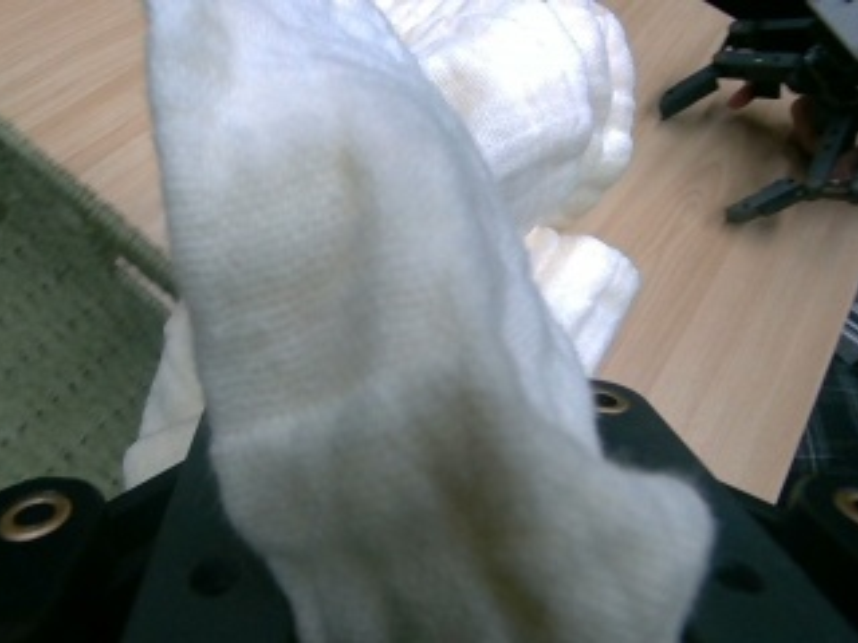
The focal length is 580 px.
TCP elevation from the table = 18.4 centimetres
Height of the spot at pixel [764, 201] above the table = 3.2 centimetres
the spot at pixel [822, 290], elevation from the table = 0.0 centimetres
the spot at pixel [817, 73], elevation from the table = 8.3 centimetres
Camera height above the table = 28.1 centimetres
